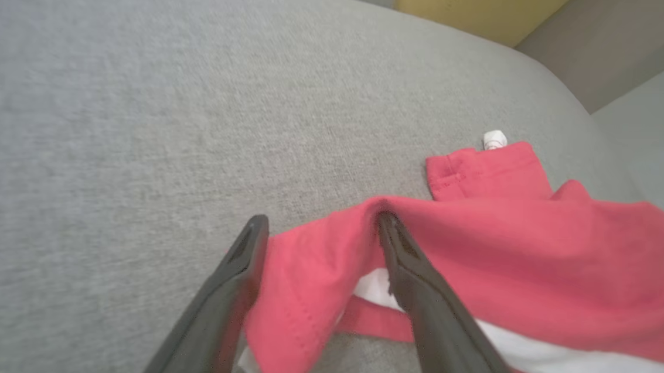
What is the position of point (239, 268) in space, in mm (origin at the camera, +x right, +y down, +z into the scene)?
(-25, 23, 77)

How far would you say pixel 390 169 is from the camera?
0.167 meters

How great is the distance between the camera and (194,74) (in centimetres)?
14.0

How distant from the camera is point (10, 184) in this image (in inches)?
3.38

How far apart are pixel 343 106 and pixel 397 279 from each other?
120 mm

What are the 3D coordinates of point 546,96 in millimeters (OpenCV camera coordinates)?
(285, -119, 386)

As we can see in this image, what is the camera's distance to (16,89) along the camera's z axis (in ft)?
0.329

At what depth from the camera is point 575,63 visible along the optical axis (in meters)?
0.596

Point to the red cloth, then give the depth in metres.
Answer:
[533, 249], 0.102 metres

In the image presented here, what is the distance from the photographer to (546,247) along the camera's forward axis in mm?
102

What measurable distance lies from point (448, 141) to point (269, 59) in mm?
133

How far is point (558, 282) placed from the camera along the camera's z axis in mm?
107

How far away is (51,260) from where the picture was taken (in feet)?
0.269

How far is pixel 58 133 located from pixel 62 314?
6.6cm

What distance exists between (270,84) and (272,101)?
13 millimetres

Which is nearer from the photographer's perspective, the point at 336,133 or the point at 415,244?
the point at 415,244

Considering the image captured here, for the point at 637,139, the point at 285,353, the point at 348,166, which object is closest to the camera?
the point at 285,353

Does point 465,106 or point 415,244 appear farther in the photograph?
point 465,106
